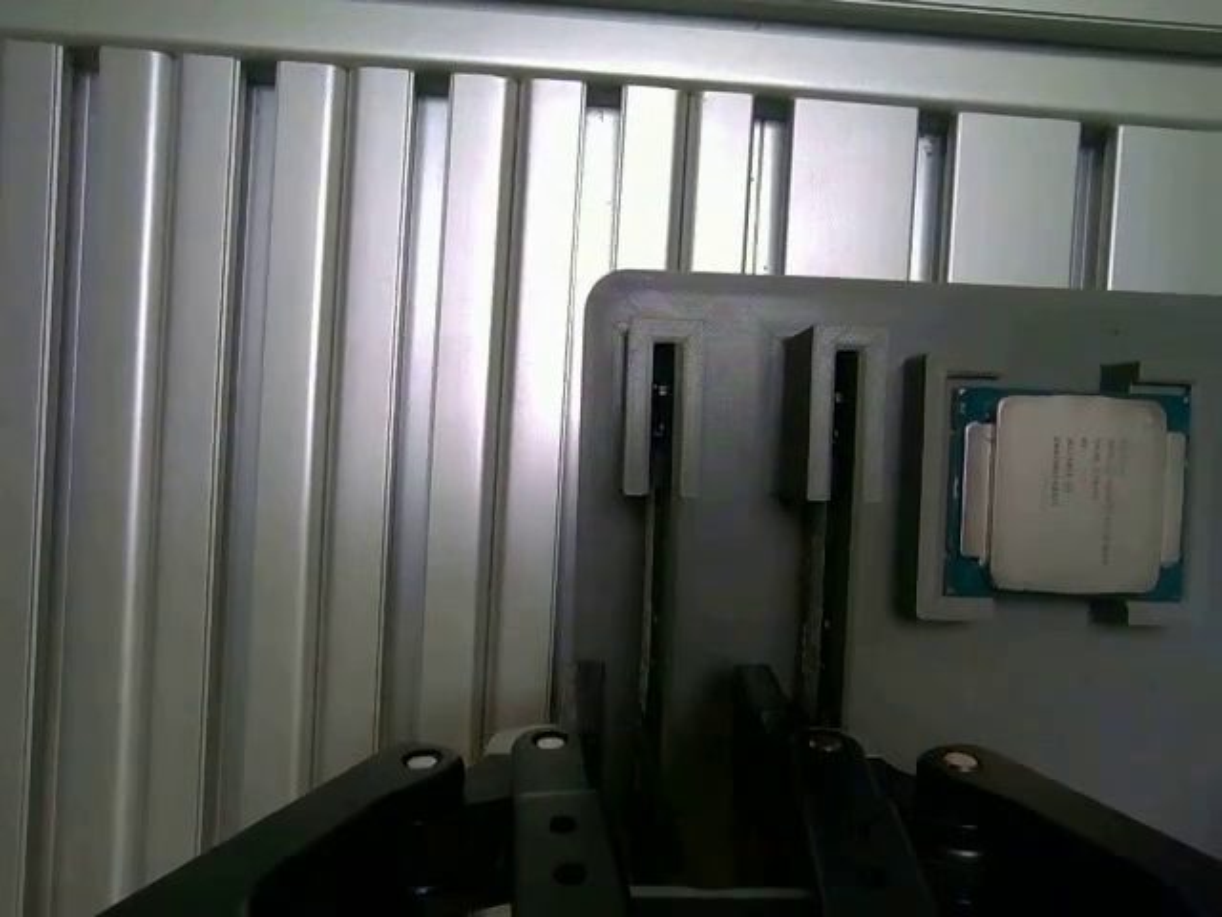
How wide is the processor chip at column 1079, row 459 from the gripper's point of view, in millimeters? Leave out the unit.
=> 38
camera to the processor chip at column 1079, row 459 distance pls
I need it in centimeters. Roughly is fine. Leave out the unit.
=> 16
